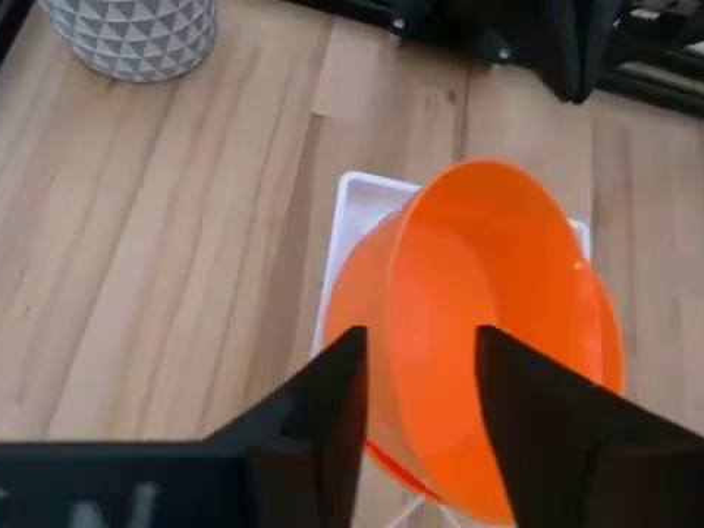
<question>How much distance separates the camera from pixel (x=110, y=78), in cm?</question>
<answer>41.4 centimeters.</answer>
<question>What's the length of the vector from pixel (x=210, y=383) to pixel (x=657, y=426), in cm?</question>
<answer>32.7 centimeters.</answer>
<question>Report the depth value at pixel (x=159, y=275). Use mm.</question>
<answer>367 millimeters.</answer>
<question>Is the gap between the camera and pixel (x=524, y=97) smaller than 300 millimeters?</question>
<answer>No.</answer>
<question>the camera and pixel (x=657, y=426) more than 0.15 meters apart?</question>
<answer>No.</answer>
